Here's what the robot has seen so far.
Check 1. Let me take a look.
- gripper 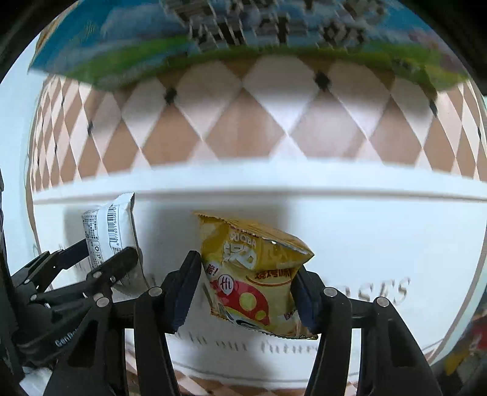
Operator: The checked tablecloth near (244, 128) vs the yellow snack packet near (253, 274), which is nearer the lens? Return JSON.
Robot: {"value": "yellow snack packet"}
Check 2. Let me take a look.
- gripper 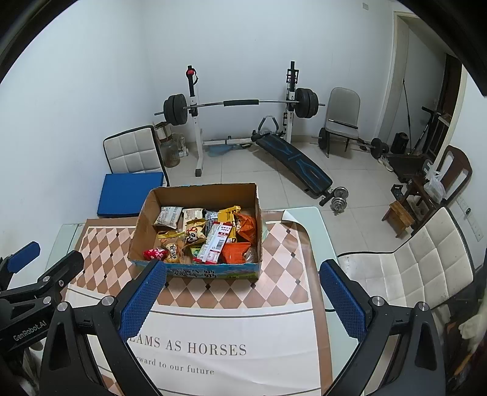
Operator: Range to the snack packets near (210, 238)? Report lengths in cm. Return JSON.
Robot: {"value_cm": 49.1}
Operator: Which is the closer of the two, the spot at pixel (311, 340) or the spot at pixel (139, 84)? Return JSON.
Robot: {"value": "spot at pixel (311, 340)"}
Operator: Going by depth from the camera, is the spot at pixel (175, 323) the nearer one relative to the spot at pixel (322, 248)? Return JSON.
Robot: {"value": true}
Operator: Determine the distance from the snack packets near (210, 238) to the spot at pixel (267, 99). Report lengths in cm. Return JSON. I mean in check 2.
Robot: {"value_cm": 185.6}
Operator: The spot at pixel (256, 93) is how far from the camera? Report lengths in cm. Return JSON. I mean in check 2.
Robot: {"value_cm": 175.1}
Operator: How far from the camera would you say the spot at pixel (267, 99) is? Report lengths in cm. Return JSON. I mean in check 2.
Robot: {"value_cm": 181.0}
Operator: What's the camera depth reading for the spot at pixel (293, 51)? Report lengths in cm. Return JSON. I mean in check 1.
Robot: {"value_cm": 9.8}
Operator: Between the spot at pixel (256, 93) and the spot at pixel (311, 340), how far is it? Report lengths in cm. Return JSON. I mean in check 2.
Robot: {"value_cm": 208.0}
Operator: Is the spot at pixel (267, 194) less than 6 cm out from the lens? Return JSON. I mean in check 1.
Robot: {"value": false}
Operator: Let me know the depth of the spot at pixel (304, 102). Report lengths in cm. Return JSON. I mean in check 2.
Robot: {"value_cm": 148.1}
